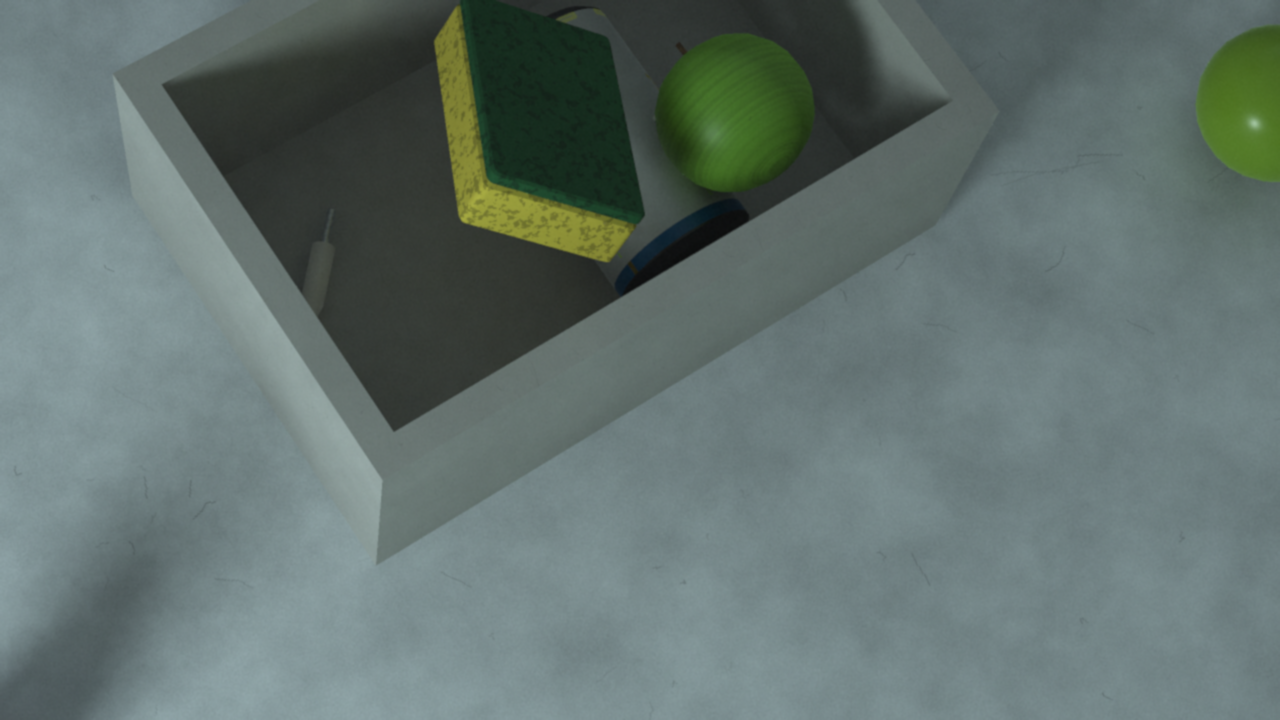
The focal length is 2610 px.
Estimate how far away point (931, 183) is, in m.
1.115
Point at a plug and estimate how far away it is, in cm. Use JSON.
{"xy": [319, 266], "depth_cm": 113.4}
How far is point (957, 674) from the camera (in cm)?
111.7
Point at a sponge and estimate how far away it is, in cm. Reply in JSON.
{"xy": [537, 129], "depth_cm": 103.2}
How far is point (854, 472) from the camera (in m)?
1.143
